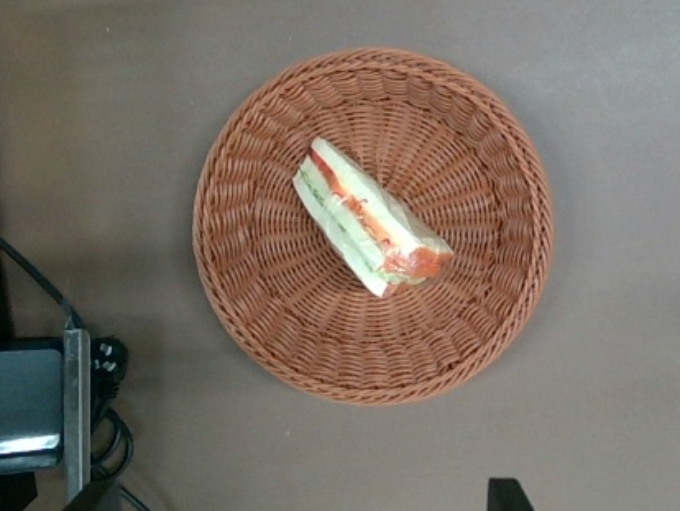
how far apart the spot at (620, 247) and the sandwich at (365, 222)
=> about 25.0 centimeters
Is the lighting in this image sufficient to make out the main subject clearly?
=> Yes, it is sufficient
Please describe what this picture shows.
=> The picture shows a wrapped sandwich lying in a round, reddish-brown woven basket on a plain grey surface, with dark equipment and cables at the left edge.
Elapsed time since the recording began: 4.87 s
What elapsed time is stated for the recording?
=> 4.87 s
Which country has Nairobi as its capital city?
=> Nairobi is the capital city of Kenya.
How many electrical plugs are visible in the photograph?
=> One plug
